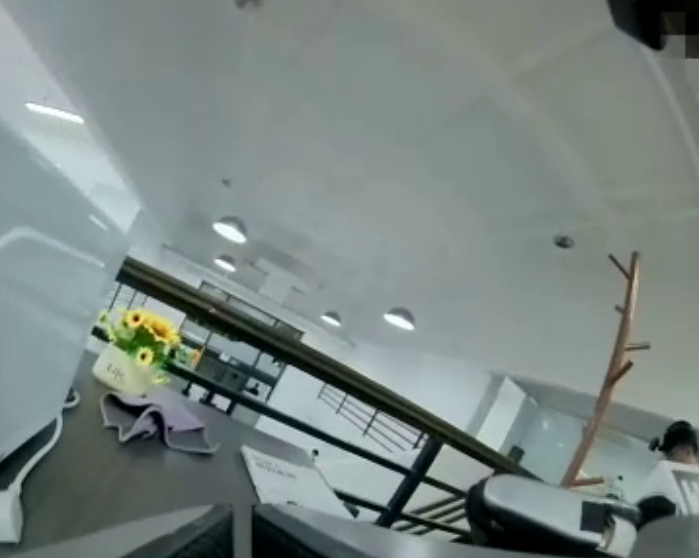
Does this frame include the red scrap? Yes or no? No.
